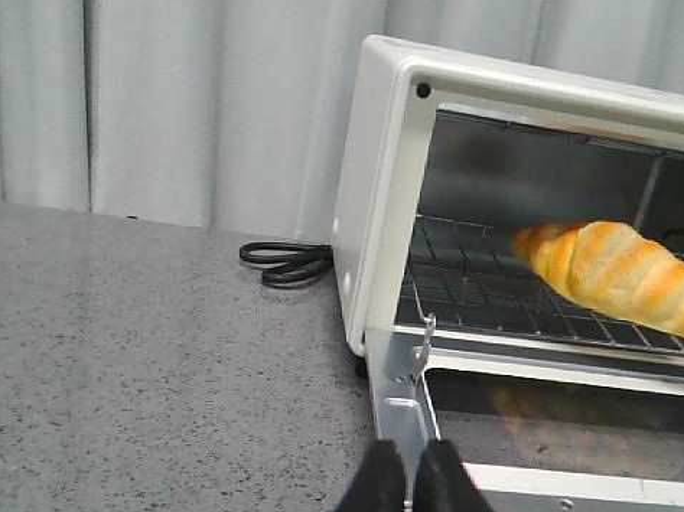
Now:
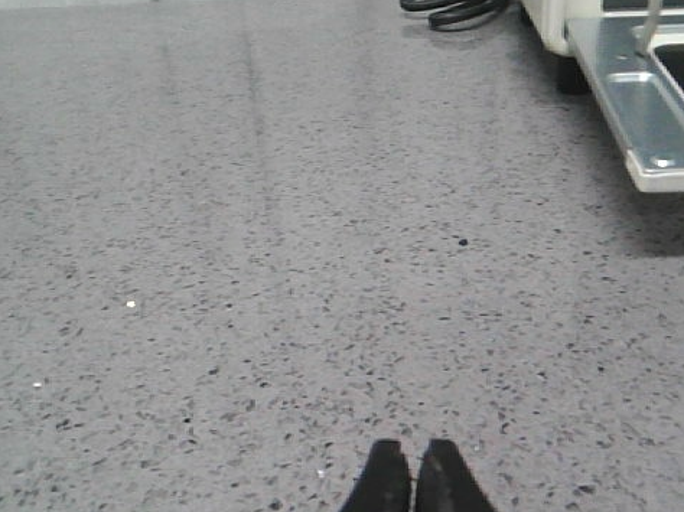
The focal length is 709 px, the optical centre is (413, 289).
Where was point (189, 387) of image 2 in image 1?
out of view
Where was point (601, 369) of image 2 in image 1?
out of view
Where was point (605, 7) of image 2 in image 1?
[397, 322]
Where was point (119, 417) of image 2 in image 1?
out of view
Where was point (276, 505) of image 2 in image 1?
out of view
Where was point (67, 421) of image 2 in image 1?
out of view
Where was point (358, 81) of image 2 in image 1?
[186, 335]
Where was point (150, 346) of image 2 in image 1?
out of view
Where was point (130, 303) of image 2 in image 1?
out of view
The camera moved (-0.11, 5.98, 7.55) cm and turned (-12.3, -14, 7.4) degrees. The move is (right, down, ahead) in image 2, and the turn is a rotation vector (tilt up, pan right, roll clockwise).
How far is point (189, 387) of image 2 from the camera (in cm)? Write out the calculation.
In image 1: out of view, so can't triangulate
Depth ≈ 20.3 cm
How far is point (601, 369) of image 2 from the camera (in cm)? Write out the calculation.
In image 1: out of view, so can't triangulate
Depth ≈ 20.2 cm
